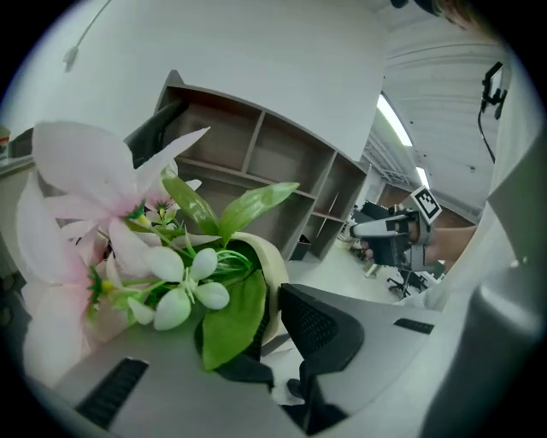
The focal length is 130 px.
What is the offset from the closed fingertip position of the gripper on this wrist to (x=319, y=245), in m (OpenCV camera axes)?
(0.281, 0.105, 0.677)

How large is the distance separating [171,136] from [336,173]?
78.1cm

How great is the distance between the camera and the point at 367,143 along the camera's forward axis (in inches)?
107.80

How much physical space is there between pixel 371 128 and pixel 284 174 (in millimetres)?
3118

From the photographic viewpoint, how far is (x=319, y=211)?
60.4 cm

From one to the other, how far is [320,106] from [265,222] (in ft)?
2.118

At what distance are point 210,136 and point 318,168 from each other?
460 mm

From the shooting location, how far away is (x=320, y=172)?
0.517m

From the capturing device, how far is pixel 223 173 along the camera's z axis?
0.469 meters

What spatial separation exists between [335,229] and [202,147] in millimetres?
760

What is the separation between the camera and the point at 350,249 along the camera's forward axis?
126.14 inches

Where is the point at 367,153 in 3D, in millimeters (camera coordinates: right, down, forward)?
(2953, -2095, 3260)

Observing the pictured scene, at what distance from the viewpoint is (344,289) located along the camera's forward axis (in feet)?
1.832

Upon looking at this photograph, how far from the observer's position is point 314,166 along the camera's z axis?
557 millimetres

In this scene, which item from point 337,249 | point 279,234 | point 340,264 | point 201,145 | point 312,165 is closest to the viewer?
point 201,145

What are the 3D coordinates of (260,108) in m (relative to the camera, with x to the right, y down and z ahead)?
(-0.040, -0.334, 0.313)

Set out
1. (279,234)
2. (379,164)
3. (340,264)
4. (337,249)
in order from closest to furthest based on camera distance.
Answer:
(279,234)
(340,264)
(337,249)
(379,164)

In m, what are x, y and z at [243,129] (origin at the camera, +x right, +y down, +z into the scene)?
(-0.119, -0.353, 0.436)

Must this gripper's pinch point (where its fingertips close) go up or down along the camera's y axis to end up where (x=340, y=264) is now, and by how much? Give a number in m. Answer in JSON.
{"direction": "down", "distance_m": 0.804}

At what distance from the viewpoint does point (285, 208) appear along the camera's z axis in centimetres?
65.9

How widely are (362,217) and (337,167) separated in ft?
8.192

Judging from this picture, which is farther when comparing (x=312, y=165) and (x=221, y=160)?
(x=312, y=165)

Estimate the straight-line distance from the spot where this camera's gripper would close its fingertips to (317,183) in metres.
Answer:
0.498

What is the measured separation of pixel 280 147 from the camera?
1.680ft

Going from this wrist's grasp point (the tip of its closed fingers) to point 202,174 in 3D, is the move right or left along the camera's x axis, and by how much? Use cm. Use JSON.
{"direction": "left", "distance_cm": 28.8}

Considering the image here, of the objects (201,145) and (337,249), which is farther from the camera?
(337,249)

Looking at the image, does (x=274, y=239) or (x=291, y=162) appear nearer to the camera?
(x=291, y=162)
